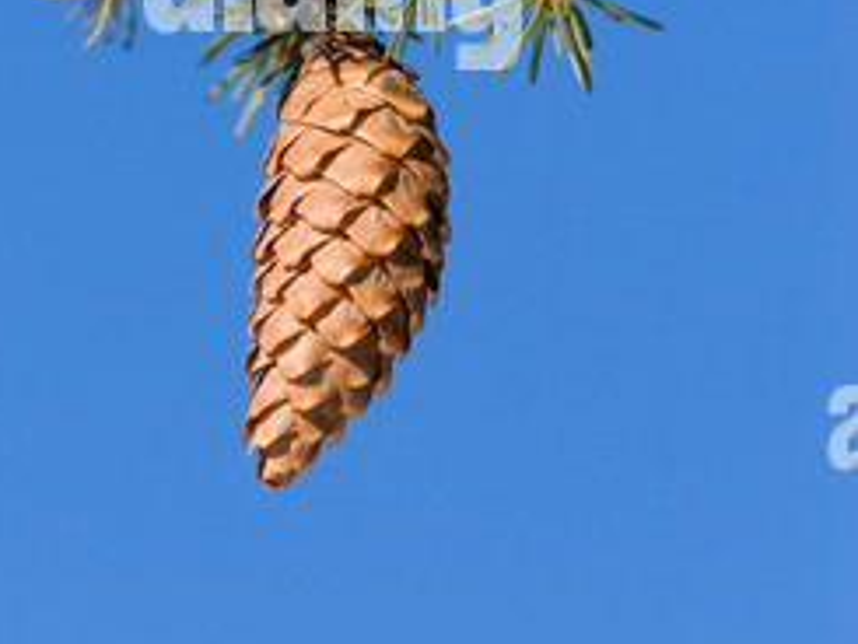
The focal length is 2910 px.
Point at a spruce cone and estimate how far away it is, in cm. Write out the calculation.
Location: (341, 250)
Edges: (288, 484), (376, 43)
Apparent size = √((376 - 288)² + (484 - 43)²) = 450 px
True size ≈ 9.0 cm
Depth = focal length · true size / apparent size = 2910 · 9.0 / 450 = 58.2 cm
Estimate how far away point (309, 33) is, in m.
0.618
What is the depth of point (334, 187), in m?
0.584
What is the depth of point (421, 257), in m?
0.585
